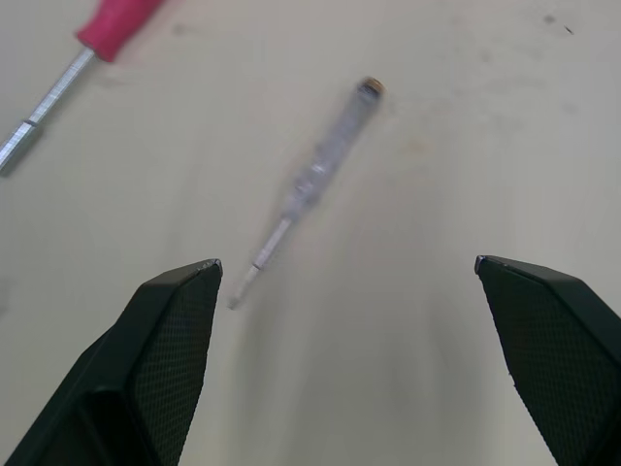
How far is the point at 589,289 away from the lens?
0.233 feet

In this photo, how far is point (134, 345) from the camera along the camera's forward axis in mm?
60

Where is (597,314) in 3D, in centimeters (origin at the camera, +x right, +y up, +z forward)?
(5.0, -1.4, 6.5)

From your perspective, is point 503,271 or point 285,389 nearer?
point 503,271

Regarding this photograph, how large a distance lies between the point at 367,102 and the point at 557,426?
16.0cm

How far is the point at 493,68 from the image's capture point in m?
0.197

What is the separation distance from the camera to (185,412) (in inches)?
2.89

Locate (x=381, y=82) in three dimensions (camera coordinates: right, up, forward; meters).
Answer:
(0.038, 0.080, 0.200)

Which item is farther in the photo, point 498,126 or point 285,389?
point 498,126

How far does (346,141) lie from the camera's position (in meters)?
0.188

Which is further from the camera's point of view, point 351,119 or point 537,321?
point 351,119

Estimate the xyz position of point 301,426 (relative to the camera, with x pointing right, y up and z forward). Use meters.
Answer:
(-0.004, -0.078, 0.152)

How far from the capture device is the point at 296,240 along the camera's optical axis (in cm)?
18.0

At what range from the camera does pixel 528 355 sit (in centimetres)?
7.8

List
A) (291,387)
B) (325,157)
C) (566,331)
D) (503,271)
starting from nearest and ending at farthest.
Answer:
1. (566,331)
2. (503,271)
3. (291,387)
4. (325,157)

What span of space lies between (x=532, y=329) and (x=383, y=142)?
0.131 m

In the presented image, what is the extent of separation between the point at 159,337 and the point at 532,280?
0.073m

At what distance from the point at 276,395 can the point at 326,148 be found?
0.379 ft

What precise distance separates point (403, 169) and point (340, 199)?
34mm

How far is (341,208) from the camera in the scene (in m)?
0.182

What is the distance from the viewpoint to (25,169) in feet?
0.686

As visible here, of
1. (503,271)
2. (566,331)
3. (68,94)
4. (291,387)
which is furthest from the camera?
(68,94)

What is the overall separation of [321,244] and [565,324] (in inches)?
4.66
